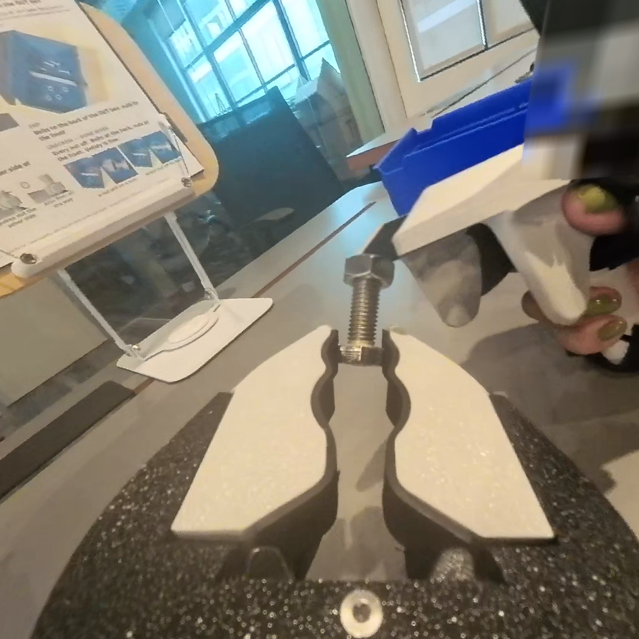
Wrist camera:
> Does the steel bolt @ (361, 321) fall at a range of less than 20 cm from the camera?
yes
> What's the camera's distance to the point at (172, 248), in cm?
370.0 cm
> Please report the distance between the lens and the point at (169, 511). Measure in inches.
2.6 in
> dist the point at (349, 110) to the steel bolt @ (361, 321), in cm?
465.6 cm
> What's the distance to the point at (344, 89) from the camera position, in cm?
416.4 cm
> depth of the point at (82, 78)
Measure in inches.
18.8 in
